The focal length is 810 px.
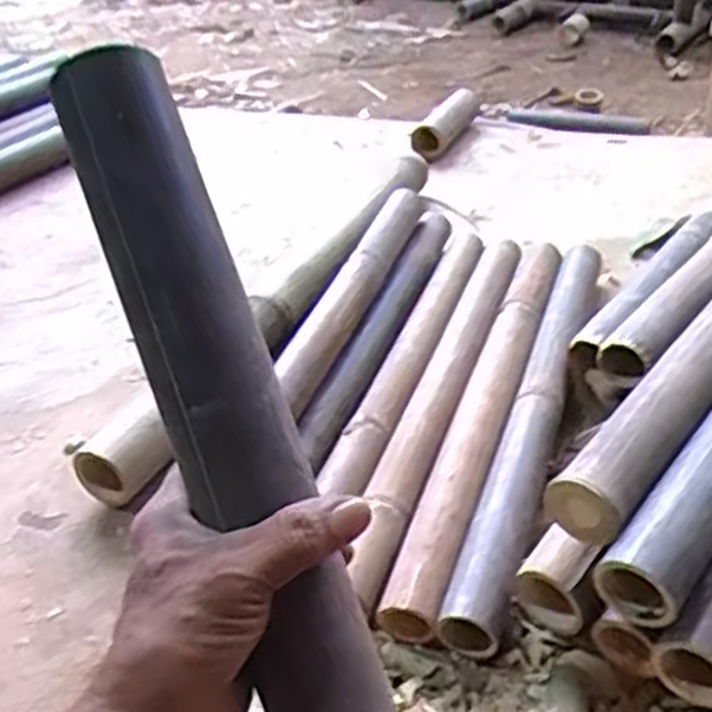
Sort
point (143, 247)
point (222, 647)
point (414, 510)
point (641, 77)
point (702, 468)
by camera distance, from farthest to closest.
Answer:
1. point (641, 77)
2. point (414, 510)
3. point (702, 468)
4. point (143, 247)
5. point (222, 647)

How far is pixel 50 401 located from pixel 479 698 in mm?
678

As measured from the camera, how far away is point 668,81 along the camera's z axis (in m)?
2.320

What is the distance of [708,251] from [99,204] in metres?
0.833

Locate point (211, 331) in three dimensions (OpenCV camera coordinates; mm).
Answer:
(-67, -12, 381)

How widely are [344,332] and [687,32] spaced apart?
78.40 inches

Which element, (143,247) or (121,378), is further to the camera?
(121,378)

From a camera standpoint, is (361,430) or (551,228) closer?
(361,430)

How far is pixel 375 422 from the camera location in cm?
88.6

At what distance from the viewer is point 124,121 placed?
0.400m

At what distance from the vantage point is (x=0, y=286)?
1.314 metres

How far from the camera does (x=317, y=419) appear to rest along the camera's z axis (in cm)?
89.5

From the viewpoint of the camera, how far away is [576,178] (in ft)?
4.866

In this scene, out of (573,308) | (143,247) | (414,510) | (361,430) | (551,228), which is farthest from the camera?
(551,228)

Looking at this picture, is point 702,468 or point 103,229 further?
point 702,468

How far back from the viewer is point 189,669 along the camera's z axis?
319mm

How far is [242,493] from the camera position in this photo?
375 mm

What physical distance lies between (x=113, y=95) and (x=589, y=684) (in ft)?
1.844

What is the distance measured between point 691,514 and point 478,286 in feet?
1.754

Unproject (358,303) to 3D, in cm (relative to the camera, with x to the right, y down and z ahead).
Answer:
(0.4, -6.7, 103.0)

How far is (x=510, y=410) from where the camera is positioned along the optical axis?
88.2 cm

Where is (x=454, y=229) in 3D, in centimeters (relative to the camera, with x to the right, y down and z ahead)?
(15.1, -19.3, 124.1)

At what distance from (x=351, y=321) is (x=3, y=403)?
46.4 cm
